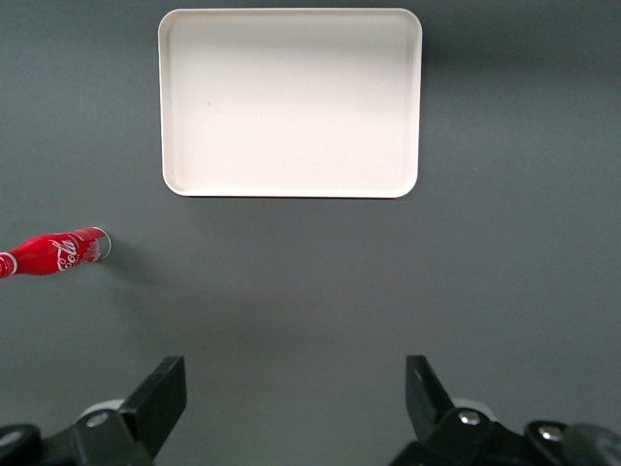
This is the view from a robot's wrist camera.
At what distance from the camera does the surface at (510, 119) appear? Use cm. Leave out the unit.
53.5

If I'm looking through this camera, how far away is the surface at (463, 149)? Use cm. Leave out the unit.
54.2

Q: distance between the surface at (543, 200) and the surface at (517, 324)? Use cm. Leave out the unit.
19.2

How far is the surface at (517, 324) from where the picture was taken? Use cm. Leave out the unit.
56.9

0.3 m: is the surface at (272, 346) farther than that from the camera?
Yep.

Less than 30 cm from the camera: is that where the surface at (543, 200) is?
Nope.

